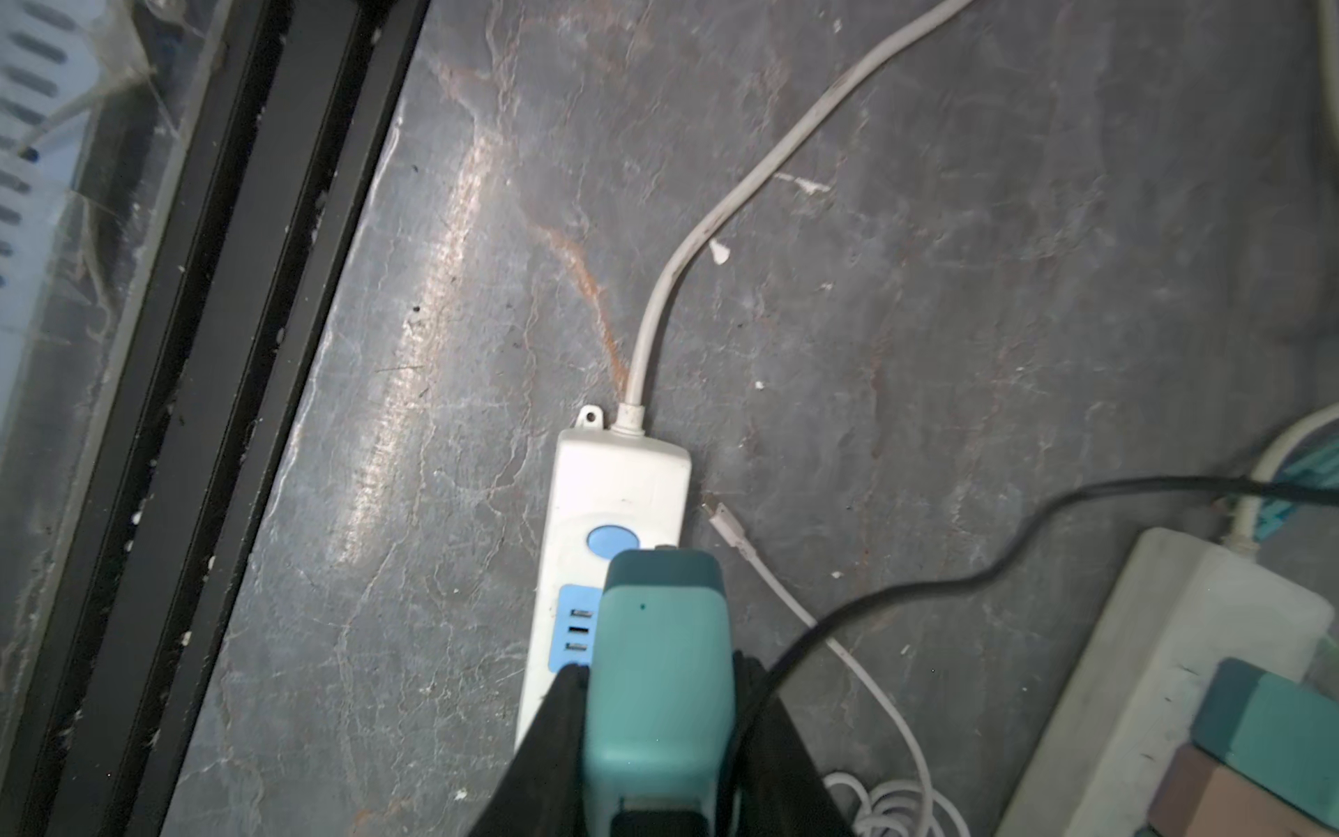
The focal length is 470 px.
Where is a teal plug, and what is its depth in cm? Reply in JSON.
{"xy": [656, 637], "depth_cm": 8.1}
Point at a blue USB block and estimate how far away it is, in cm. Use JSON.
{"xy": [576, 630], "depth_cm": 18.0}
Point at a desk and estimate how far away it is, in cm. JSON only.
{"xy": [942, 290], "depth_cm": 21.1}
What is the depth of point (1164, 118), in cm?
21.2
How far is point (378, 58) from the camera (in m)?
0.176
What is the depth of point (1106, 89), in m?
0.208
